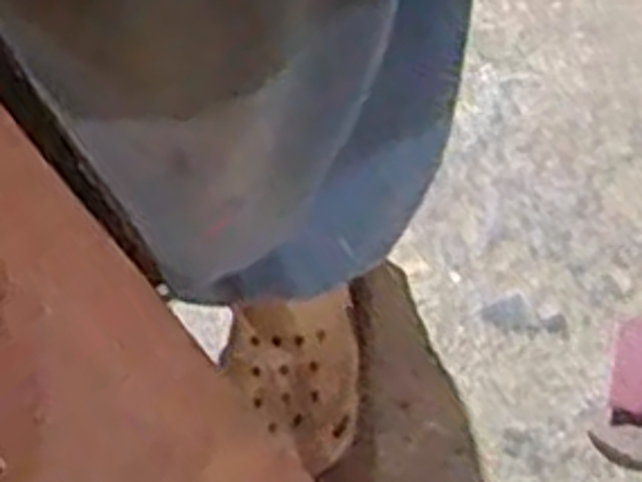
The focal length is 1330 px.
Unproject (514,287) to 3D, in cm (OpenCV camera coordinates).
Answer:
(17.1, 4.0, 117.0)

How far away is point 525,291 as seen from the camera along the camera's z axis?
1168mm

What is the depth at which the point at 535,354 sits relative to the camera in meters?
1.147

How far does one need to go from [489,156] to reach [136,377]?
0.898 m

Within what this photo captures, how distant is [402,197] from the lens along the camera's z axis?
0.963m

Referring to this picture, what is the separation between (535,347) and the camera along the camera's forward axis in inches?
45.27

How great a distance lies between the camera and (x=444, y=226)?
3.900 feet

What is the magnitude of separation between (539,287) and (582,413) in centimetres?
11.7

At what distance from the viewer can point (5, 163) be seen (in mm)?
360

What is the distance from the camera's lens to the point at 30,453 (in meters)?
0.339

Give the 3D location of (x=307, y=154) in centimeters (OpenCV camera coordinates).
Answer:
(-0.7, -4.6, 70.6)

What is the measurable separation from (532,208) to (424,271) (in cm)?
11.5

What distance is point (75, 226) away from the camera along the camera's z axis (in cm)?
35.4

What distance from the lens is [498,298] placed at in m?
1.166

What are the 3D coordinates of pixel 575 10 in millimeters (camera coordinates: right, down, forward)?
(246, -223, 1264)

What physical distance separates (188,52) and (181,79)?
21 millimetres

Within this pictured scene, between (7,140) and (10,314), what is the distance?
4.8 centimetres
